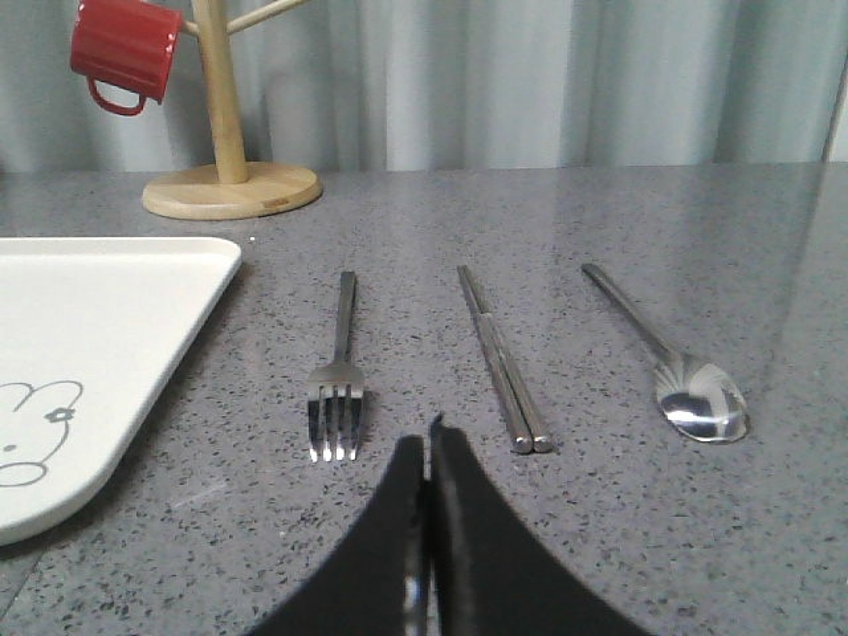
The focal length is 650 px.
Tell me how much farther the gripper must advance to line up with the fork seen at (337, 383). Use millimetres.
146 mm

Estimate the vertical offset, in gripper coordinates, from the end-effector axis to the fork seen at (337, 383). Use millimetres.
57 mm down

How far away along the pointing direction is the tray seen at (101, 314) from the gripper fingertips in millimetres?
240 mm

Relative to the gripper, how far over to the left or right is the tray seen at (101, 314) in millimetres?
182 mm left

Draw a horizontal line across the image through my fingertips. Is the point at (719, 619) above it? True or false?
false

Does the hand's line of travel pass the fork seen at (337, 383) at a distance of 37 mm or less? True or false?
false

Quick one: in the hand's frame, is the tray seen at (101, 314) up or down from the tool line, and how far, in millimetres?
63 mm down

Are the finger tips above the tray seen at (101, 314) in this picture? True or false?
false

